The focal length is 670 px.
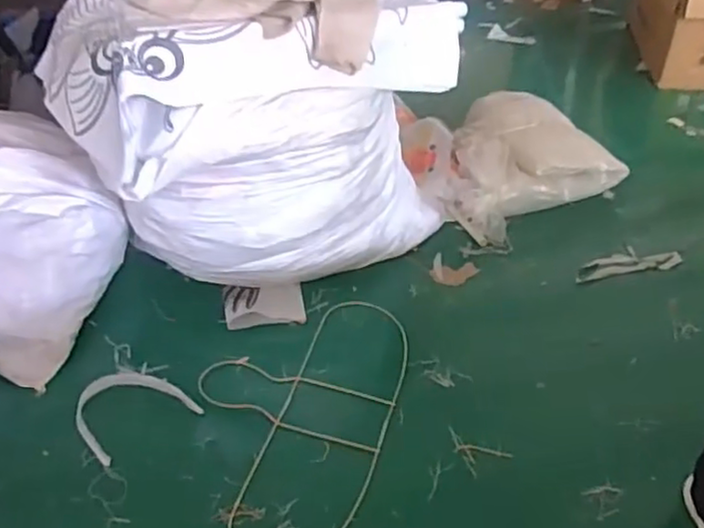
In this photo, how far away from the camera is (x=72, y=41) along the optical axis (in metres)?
1.52

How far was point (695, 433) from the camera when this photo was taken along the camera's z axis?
1.50 metres

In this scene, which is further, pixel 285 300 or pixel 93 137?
pixel 285 300

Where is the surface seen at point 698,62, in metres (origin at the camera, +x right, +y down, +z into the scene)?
(1.278, -0.743, 2.557)

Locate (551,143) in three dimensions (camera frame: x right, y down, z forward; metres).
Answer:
(0.618, -0.374, 2.129)

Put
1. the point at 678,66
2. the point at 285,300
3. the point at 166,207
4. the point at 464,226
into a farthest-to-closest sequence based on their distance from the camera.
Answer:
the point at 678,66, the point at 464,226, the point at 285,300, the point at 166,207

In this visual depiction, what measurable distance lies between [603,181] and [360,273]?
81.2cm

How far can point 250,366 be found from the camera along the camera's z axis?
1644 mm

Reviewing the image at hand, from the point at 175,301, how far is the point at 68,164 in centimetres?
46.5

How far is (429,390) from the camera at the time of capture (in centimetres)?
155.1

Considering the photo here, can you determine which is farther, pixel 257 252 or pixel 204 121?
pixel 257 252

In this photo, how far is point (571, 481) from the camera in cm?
140.4

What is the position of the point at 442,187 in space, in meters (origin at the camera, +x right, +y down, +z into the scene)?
(0.281, -0.240, 2.124)

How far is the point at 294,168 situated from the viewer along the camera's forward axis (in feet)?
5.09

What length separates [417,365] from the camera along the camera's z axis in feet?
5.33

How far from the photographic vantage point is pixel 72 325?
5.661 feet

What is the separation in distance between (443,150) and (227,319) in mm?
901

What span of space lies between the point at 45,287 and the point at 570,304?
139.1 cm

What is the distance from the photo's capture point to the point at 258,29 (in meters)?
1.47

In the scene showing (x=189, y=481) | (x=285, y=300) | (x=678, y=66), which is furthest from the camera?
(x=678, y=66)

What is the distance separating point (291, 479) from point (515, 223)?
1.07m

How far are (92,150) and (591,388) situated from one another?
1.31 metres

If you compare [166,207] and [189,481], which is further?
[166,207]
